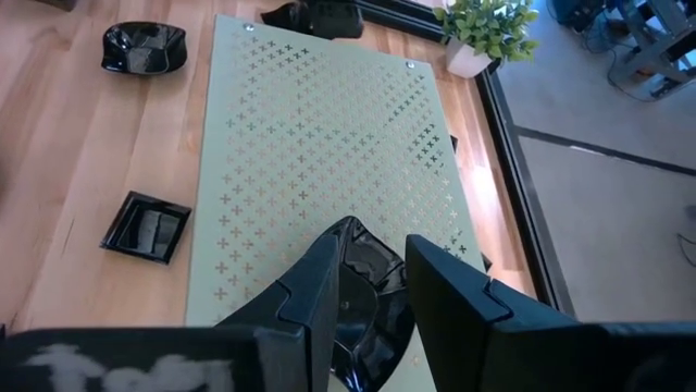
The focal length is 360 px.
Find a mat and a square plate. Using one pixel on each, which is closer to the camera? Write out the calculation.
Mat: at (315, 142), depth ~ 29.4 cm
Square plate: at (147, 227), depth ~ 35.2 cm
Compare the depths: 29.4 < 35.2
Closer: mat
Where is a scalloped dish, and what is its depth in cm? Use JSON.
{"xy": [364, 299], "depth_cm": 22.7}
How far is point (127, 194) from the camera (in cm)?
35.6
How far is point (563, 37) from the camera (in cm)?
295.7
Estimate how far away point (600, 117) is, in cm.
257.3
